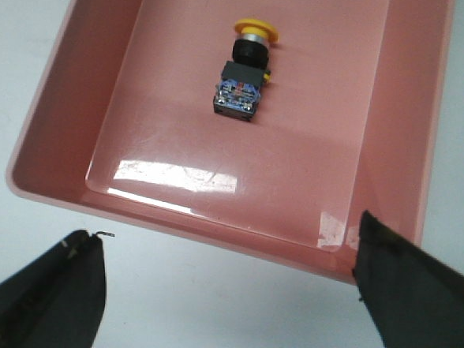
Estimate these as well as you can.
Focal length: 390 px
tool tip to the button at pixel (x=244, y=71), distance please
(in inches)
The button at pixel (x=244, y=71) lies roughly 8.5 inches from the fingertips.

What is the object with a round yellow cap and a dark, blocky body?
A push-button switch

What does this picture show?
A push-button switch lies in a shallow pink bin on a pale surface, with two dark, blurry gripper fingers at the lower corners.

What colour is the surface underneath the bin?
The surface is a pale grayish white.

